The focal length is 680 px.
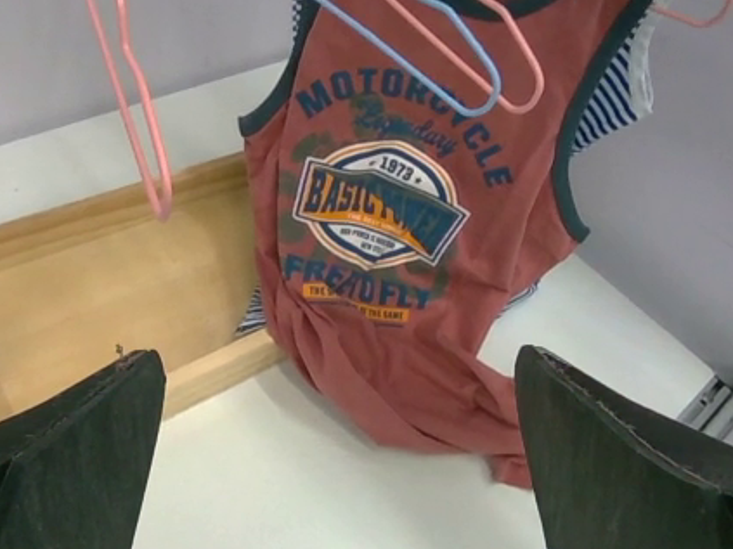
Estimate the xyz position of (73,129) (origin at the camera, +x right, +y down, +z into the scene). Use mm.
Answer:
(-354, -176, 798)

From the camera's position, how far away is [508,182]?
0.620 meters

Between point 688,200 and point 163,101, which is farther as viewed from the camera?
point 163,101

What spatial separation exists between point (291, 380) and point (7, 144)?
438mm

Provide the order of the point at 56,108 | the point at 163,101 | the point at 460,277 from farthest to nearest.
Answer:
the point at 163,101 > the point at 56,108 > the point at 460,277

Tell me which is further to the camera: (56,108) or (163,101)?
(163,101)

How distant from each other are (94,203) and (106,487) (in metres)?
0.615

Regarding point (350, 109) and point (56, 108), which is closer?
point (350, 109)

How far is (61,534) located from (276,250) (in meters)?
0.556

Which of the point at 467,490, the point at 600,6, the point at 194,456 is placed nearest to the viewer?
the point at 600,6

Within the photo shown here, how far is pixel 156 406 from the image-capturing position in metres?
0.143

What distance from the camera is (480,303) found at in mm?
680

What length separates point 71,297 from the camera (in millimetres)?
646

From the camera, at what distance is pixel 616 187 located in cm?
84.9

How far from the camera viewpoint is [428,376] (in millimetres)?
637

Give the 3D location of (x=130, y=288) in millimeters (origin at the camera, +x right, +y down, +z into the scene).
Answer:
(-237, 14, 668)

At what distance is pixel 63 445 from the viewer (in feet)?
0.312

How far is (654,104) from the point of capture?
773mm

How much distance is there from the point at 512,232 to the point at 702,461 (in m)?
0.568

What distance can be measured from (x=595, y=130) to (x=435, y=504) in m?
0.369

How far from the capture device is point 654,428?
3.88 inches

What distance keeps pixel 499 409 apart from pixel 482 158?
23.1 centimetres

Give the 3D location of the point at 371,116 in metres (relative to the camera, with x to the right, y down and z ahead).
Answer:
(0.004, -0.147, 0.633)
